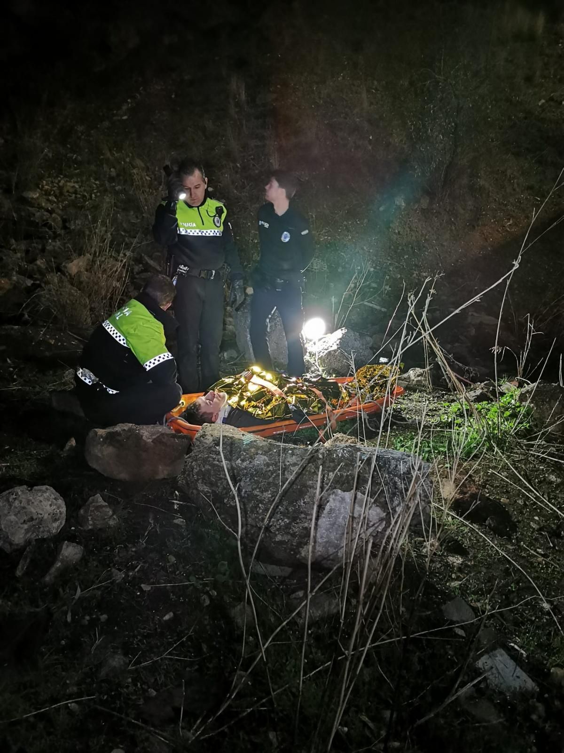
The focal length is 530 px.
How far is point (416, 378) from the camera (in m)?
5.082
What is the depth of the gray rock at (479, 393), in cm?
485.2
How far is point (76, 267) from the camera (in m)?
5.898
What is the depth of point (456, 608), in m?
2.746
